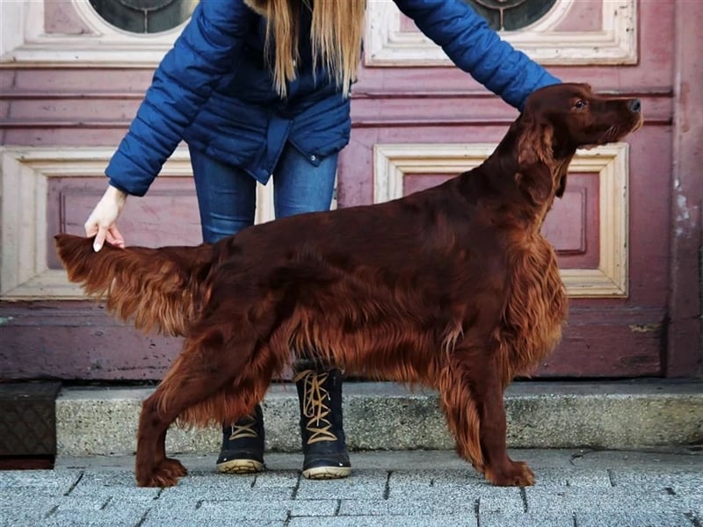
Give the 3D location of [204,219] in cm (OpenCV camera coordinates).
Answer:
(-44, -13, 414)

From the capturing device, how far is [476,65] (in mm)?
3965

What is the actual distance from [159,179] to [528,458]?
175 cm

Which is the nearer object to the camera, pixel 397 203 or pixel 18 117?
pixel 397 203

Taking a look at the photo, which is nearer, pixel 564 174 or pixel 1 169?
pixel 564 174

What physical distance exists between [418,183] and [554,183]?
1284 mm

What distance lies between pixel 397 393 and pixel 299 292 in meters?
0.96

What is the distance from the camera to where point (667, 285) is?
505 centimetres

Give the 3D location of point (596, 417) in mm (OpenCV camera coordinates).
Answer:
(831, 524, 4656)

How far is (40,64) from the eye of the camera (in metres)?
5.11

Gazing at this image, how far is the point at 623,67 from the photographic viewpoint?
5086 millimetres

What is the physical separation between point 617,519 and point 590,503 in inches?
6.7

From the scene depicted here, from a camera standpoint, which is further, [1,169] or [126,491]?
[1,169]

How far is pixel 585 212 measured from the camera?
5.08m

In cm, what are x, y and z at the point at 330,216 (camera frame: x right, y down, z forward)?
(-6, -13, 392)

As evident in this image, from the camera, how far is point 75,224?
5.11 m

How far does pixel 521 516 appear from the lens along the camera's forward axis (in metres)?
3.51

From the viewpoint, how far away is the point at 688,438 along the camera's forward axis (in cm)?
465

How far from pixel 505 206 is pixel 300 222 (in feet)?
1.91

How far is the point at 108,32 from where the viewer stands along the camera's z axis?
16.9ft

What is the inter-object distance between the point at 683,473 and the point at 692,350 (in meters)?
1.04
